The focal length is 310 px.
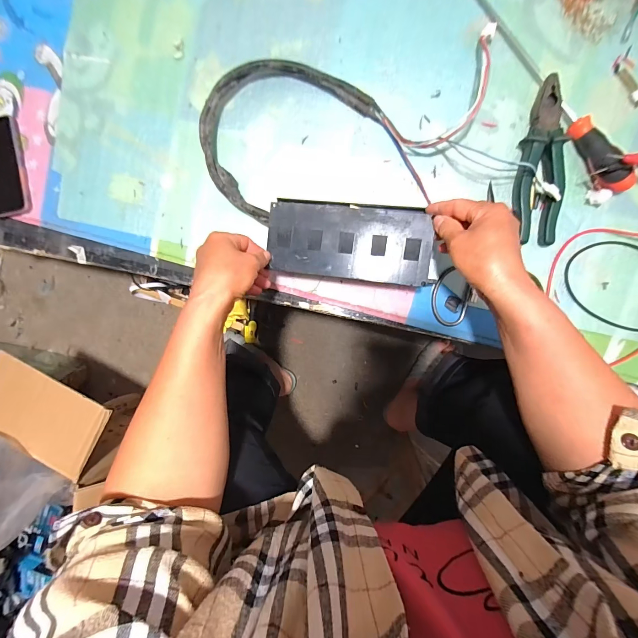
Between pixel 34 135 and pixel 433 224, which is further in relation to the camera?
pixel 34 135

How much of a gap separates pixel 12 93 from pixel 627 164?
34.62 inches

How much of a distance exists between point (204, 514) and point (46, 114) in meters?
0.643

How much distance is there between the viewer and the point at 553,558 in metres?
0.190

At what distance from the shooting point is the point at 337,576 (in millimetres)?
199

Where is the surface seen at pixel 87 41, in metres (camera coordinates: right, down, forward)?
(-0.356, -0.427, 0.484)

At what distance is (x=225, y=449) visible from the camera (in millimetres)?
319

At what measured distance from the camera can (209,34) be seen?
45.5cm

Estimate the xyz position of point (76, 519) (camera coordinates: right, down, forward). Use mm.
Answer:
(-173, 143, 225)

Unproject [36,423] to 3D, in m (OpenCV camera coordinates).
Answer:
(-0.493, 0.182, 0.549)

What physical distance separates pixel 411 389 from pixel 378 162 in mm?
438

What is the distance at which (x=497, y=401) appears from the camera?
37.6 centimetres

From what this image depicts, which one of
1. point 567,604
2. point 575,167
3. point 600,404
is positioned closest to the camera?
point 567,604

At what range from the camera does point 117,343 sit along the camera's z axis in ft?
2.785

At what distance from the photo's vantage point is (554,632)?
16.1 cm

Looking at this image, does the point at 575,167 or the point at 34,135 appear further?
the point at 34,135

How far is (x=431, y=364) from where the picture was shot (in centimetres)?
68.5

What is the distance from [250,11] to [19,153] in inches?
16.88

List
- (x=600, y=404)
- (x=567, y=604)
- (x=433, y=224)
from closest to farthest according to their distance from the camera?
(x=567, y=604) < (x=600, y=404) < (x=433, y=224)

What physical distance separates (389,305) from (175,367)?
0.289m

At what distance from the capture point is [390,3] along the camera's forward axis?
426 millimetres

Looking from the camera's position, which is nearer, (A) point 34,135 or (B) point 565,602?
(B) point 565,602

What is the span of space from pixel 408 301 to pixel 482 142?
0.748 feet
